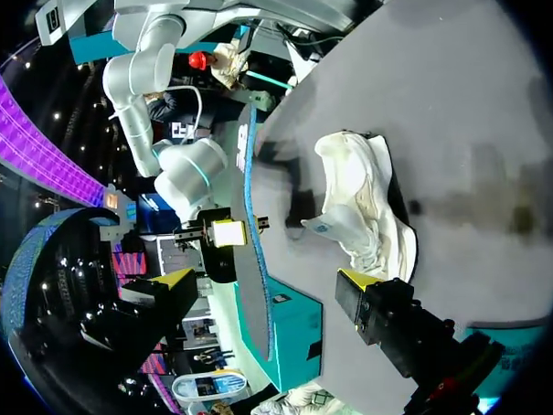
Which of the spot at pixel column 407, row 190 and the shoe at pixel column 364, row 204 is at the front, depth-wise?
In the comparison between the spot at pixel column 407, row 190 and the shoe at pixel column 364, row 204, the closer to the camera is the shoe at pixel column 364, row 204.
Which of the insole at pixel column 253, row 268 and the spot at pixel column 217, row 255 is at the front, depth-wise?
In the comparison between the insole at pixel column 253, row 268 and the spot at pixel column 217, row 255, the closer to the camera is the insole at pixel column 253, row 268.
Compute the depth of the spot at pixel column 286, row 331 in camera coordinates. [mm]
Looking through the camera, the spot at pixel column 286, row 331 is about 401 mm away.
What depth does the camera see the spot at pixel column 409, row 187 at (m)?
In this image, the depth of the spot at pixel column 409, row 187 is roughly 0.25 m.
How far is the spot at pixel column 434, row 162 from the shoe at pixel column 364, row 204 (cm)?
Straight-line distance, the spot at pixel column 434, row 162 to the shoe at pixel column 364, row 204: 14 cm.
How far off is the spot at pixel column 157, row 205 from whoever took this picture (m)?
From the viewpoint of this photo, the spot at pixel column 157, row 205 is 5.66 m away.
